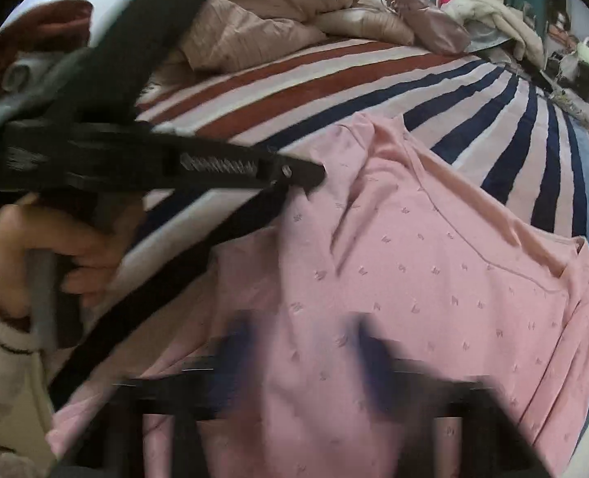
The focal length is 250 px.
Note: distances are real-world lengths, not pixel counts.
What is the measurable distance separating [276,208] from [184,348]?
0.123 m

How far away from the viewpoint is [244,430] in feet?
0.330

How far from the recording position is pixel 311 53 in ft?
1.612

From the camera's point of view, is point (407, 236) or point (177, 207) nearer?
point (407, 236)

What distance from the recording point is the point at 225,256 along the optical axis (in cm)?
15.6

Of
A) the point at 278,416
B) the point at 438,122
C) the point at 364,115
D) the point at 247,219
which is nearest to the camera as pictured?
the point at 278,416

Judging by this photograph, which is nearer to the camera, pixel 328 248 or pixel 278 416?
pixel 278 416

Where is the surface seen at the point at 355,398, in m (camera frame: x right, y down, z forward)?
(0.028, 0.072, 0.096)

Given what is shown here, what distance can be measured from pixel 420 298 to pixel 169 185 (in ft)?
0.456

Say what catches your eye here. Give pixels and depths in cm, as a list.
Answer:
- garment (408,269): 14.5 cm

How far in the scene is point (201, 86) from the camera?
41.0 cm

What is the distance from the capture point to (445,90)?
1.131ft

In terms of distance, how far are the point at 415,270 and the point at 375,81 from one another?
36.7 centimetres

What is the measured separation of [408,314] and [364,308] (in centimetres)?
2.7

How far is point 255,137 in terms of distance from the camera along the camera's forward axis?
10.56 inches

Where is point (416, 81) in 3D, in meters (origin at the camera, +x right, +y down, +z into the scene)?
(0.226, -0.300, 0.366)

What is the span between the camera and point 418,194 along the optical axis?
0.180 m

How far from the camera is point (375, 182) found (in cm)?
18.5
